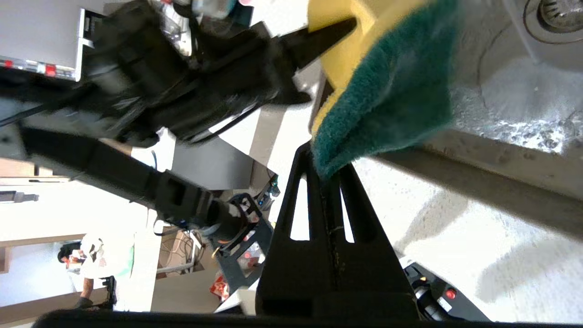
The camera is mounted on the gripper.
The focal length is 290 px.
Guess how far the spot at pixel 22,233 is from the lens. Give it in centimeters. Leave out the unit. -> 270
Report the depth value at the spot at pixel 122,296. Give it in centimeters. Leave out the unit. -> 161
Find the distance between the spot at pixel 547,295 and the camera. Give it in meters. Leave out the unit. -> 0.26
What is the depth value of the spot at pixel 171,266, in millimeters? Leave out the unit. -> 2898
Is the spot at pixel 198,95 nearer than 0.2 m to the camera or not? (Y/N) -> N
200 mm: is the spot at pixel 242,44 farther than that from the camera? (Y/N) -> Y
